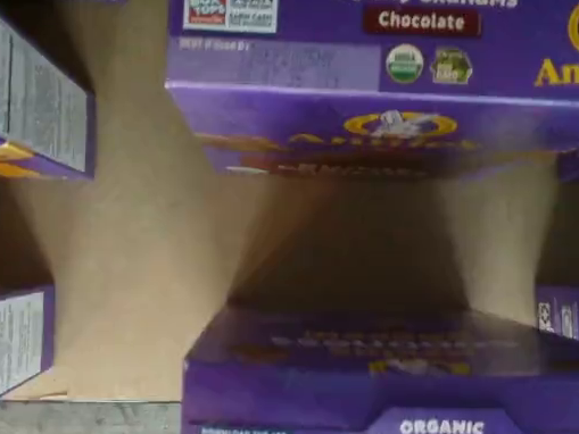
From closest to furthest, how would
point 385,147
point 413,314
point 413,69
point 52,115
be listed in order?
1. point 413,69
2. point 385,147
3. point 52,115
4. point 413,314

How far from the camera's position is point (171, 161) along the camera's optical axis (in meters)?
0.379

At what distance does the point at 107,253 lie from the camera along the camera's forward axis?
377 millimetres

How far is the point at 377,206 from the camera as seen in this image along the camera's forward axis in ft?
1.258

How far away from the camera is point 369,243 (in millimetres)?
383

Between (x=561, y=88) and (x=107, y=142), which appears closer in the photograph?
(x=561, y=88)

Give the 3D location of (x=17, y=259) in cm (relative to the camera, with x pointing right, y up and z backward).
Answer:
(-15.0, -2.3, -37.4)

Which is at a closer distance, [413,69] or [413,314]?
[413,69]

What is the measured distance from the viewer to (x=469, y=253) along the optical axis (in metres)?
0.385

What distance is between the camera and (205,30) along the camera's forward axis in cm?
18.5

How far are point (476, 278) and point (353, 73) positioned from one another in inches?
9.01

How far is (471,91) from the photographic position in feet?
0.615

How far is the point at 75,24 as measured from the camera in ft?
1.238

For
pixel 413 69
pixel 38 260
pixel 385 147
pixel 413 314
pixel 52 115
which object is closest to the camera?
pixel 413 69

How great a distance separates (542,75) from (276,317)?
0.536ft

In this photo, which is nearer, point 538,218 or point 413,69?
point 413,69

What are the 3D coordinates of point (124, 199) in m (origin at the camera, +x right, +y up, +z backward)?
(-0.091, 0.010, -0.378)

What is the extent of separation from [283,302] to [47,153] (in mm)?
153

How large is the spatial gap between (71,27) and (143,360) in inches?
7.38

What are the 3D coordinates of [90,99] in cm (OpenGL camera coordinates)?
(-10.6, 6.3, -36.6)

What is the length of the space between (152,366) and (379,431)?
227mm

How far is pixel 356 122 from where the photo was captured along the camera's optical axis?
0.214 meters

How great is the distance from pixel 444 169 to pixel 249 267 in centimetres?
12.5
